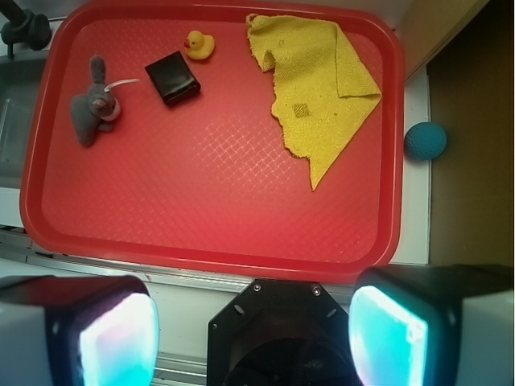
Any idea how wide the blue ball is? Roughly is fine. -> About 4 cm.
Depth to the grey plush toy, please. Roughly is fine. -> Close to 26 cm.
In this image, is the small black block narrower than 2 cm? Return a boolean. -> false
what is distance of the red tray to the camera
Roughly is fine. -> 30 cm.
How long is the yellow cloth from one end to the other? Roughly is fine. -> I'd guess 17 cm.
